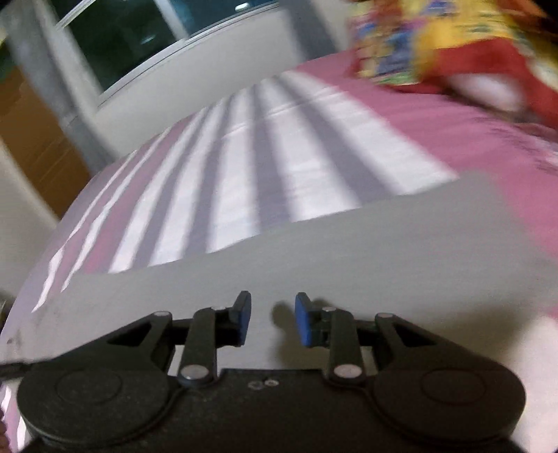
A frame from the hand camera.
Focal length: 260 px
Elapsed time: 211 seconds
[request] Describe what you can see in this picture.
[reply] A black two-fingered gripper reaches in from the bottom of the view, over a grey cloth spread on what looks like a bed. Behind it is fabric with white, grey and pinkish stripes, with a bright multicoloured item at the top right. A window with a pale frame is in the background at the top left.
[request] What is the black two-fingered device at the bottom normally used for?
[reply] Grasping and picking up objects
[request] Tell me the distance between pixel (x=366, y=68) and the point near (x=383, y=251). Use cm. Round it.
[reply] 59cm
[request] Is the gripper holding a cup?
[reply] No, there is nothing between the gripper's fingers.
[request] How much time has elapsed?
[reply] 211 seconds
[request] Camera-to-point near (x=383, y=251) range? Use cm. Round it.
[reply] 18cm
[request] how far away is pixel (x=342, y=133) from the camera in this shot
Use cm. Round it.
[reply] 34cm
